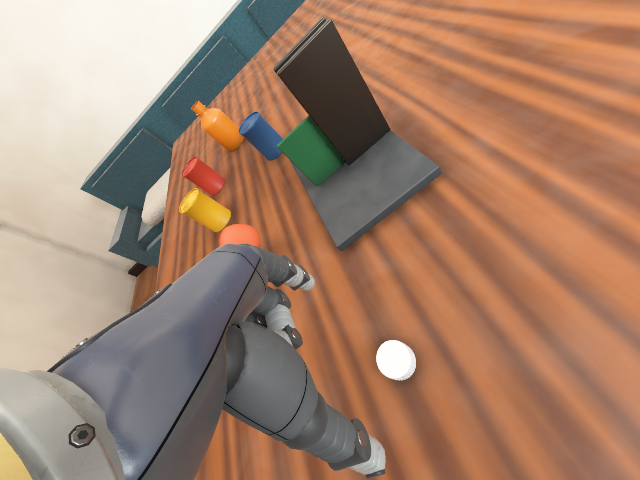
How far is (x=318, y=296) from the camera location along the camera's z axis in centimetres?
36.3

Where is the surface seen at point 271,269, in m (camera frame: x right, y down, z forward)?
(-0.028, 0.017, 0.156)

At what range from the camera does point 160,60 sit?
1.846m

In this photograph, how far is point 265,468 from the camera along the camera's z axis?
297mm

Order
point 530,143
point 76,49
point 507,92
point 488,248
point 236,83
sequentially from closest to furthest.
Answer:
point 488,248
point 530,143
point 507,92
point 236,83
point 76,49

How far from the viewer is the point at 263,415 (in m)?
0.092

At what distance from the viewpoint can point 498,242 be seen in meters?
0.266

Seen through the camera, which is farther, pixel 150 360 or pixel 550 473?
pixel 550 473

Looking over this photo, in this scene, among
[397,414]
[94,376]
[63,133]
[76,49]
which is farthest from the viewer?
[63,133]

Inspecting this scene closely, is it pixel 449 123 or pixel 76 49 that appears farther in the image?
pixel 76 49

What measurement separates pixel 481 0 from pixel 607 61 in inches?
10.46

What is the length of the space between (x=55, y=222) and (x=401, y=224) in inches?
120.00

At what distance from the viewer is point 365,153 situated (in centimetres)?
41.8

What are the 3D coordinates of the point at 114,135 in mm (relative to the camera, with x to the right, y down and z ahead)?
(-1525, -775, 2041)

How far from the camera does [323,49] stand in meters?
0.311

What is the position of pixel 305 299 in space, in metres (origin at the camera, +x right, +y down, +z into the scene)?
(-0.020, 0.081, 0.373)

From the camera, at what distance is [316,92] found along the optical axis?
33.9 centimetres

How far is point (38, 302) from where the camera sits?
2054 mm

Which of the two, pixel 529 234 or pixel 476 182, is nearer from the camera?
pixel 529 234

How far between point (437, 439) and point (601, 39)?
0.442 meters

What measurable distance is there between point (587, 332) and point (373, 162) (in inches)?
11.48

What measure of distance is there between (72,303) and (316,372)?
279.9 centimetres

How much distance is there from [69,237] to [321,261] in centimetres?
301.4
